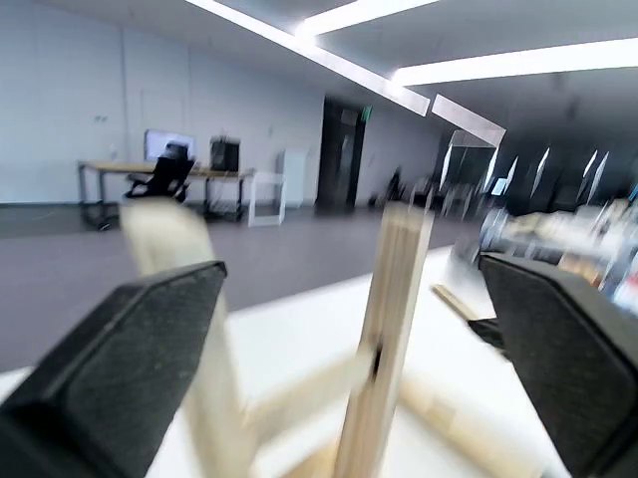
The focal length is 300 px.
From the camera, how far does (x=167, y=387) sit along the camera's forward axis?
0.224 ft

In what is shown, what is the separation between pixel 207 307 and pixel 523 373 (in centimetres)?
8.7

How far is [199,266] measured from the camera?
87mm

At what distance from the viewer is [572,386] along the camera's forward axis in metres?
0.061

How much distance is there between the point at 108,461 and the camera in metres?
0.052

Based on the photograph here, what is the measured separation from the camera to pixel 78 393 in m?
0.047

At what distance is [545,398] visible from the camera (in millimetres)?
69

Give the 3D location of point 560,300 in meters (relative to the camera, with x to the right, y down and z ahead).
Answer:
(0.049, 0.010, 0.064)

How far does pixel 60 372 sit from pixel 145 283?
2.3 centimetres

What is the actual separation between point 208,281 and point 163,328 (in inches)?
0.90

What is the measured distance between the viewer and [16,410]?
1.63 inches

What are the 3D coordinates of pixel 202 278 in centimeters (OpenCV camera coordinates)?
(-3.6, 0.7, 8.5)

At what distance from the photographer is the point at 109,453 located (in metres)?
0.052

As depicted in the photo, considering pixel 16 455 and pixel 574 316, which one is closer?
pixel 16 455

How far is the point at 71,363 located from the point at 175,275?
0.097 feet

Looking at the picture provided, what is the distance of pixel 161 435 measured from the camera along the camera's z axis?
67 mm

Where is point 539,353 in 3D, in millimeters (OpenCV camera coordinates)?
(49, 23, 70)

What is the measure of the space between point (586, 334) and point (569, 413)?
18 mm

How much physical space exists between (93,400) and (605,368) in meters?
0.089
